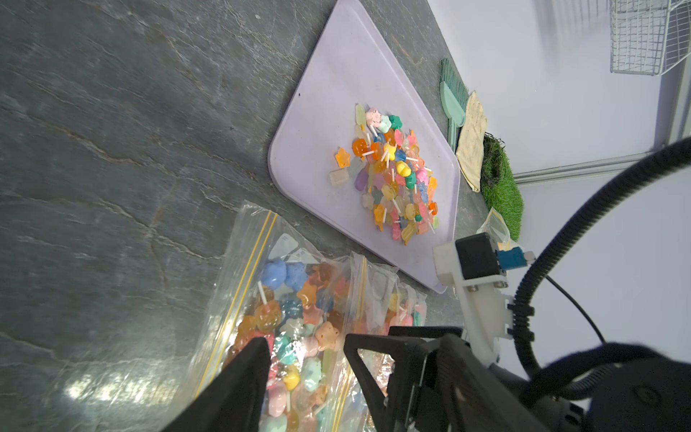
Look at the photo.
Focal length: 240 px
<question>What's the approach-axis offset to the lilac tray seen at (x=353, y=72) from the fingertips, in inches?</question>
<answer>11</answer>
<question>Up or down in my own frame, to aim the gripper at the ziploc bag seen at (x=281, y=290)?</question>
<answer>down</answer>
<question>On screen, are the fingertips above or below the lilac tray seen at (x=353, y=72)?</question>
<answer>below</answer>
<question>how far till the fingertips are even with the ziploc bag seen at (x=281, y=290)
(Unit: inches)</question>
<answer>4</answer>
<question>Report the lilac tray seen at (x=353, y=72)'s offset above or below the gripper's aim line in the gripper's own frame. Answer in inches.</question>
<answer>up 4</answer>
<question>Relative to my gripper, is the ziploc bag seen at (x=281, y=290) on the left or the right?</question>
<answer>left</answer>
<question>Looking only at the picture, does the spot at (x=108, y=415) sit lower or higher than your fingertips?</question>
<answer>lower</answer>
